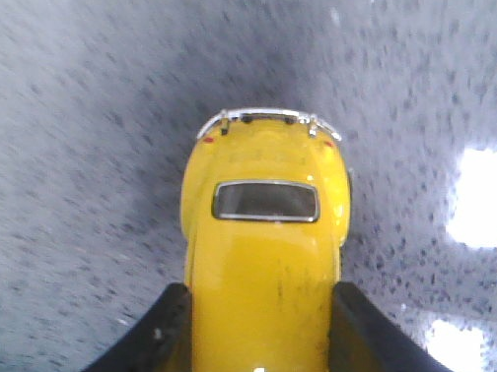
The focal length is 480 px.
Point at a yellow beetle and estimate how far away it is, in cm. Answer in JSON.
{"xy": [264, 201], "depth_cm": 11.6}
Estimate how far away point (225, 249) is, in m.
0.113
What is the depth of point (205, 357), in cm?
11.1
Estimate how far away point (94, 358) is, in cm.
18.1
